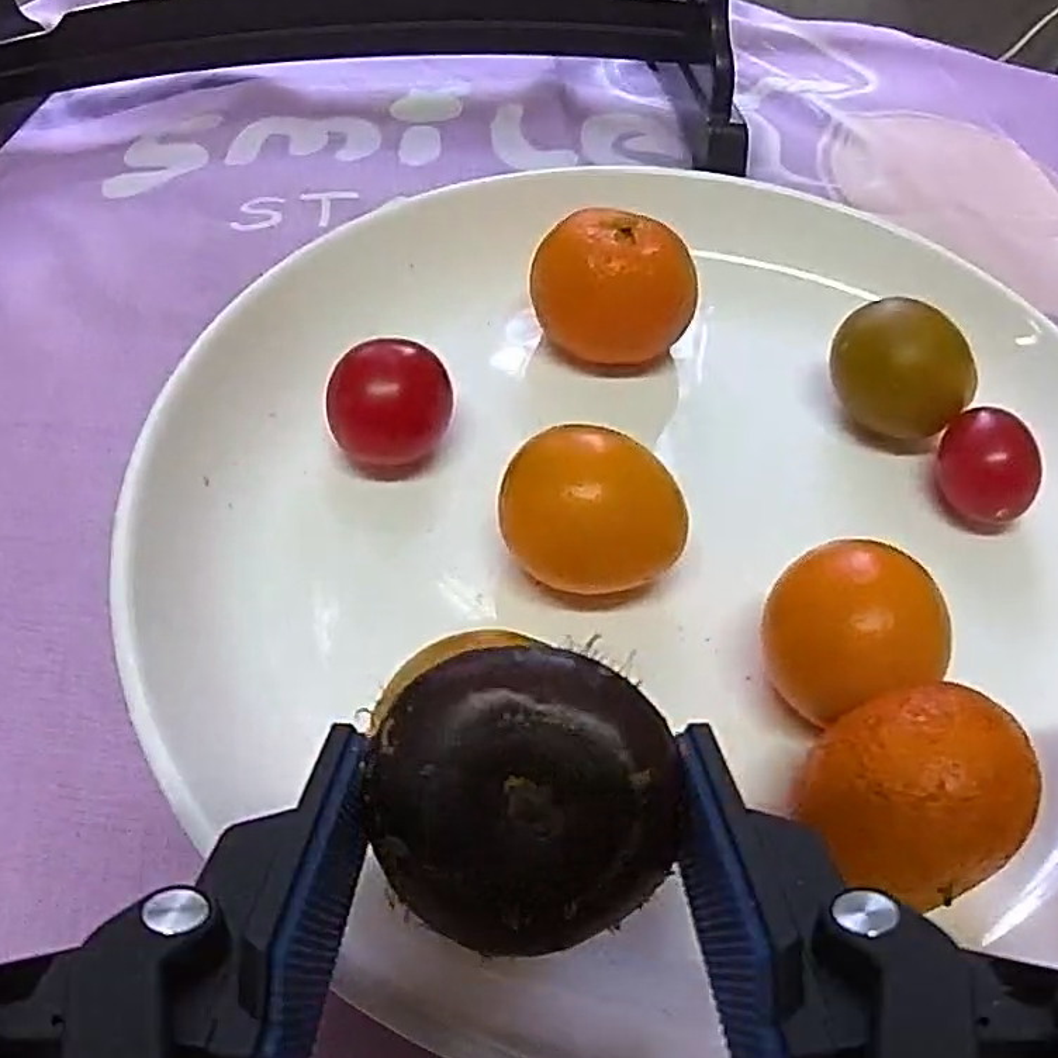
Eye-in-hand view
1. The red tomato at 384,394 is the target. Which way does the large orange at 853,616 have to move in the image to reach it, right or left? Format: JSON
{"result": "left"}
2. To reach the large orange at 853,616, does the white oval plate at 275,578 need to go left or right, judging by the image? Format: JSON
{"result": "right"}
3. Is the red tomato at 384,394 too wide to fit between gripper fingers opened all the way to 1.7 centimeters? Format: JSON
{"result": true}
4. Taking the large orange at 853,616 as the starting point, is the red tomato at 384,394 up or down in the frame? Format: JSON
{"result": "up"}
